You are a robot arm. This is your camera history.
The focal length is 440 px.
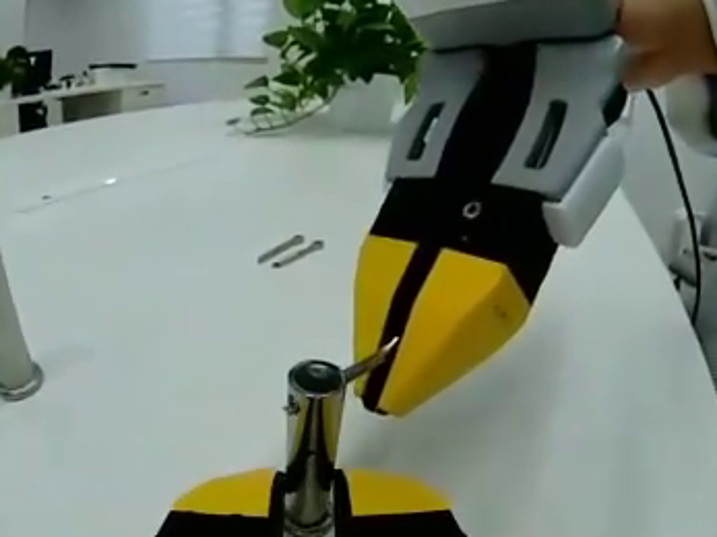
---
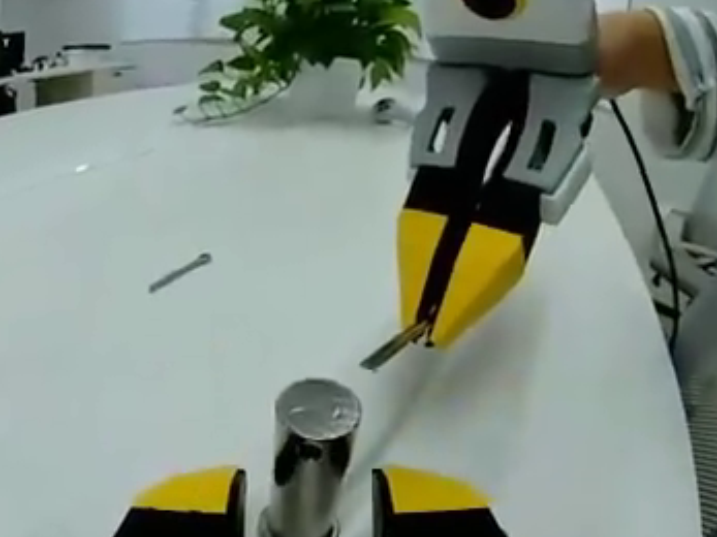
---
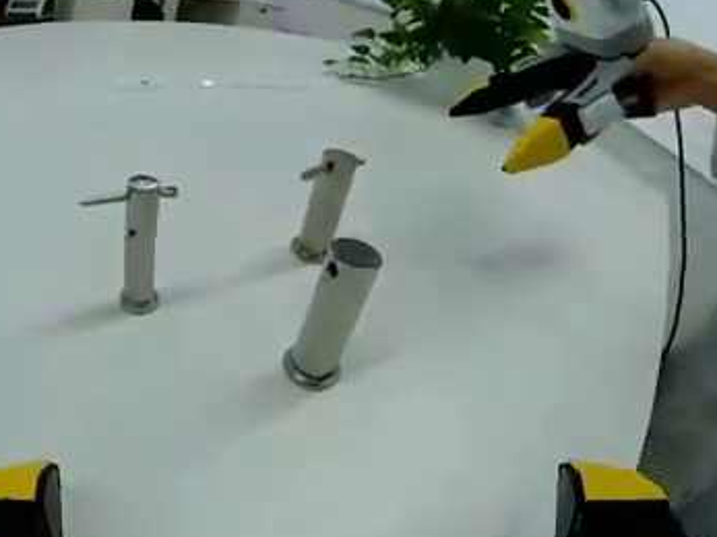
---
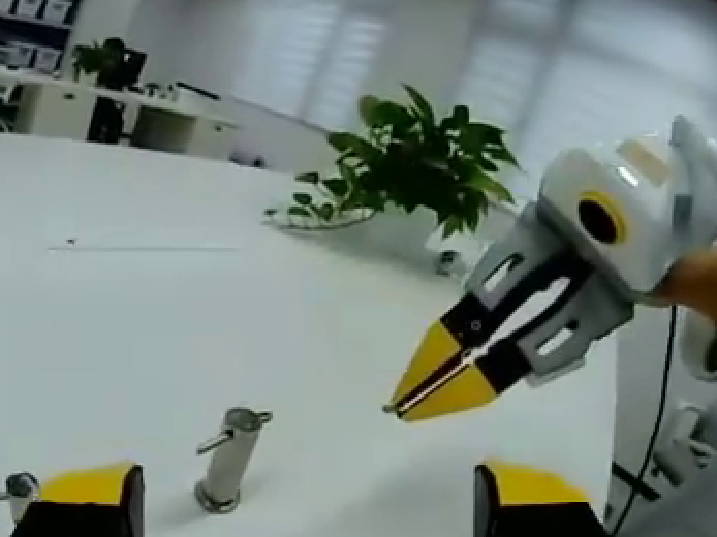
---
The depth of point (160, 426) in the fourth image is 24.9 cm.
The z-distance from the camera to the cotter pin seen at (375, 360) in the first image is 11.5 cm.
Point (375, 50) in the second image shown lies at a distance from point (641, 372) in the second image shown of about 71.5 cm.
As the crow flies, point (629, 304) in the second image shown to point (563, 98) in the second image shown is 24.2 cm.
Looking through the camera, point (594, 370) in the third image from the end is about 23.4 cm away.
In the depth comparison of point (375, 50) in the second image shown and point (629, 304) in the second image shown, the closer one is point (629, 304) in the second image shown.
